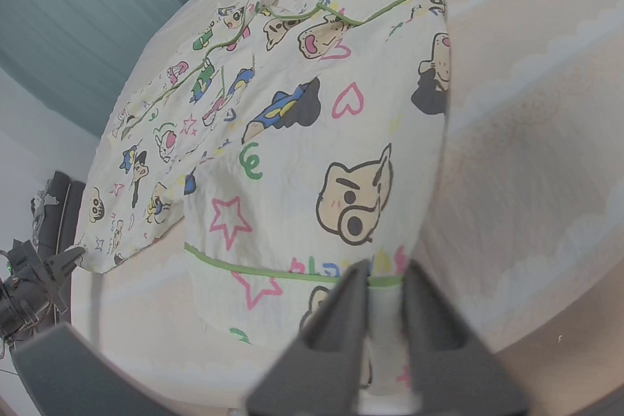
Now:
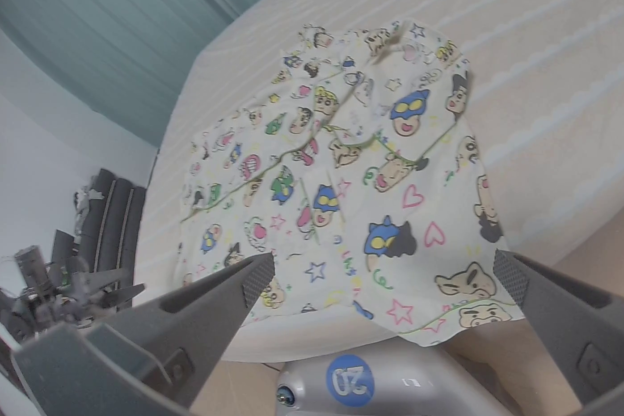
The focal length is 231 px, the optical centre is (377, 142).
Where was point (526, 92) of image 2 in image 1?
out of view
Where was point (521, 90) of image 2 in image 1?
out of view
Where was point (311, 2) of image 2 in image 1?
out of view
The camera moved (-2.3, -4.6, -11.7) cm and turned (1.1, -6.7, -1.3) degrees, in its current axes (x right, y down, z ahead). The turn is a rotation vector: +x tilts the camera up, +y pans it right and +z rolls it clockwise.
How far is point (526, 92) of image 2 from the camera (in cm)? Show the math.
In image 1: out of view, so can't triangulate
Depth by eye ≈ 22.8 cm
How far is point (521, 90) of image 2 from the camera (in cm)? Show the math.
In image 1: out of view, so can't triangulate
Depth by eye ≈ 23.1 cm
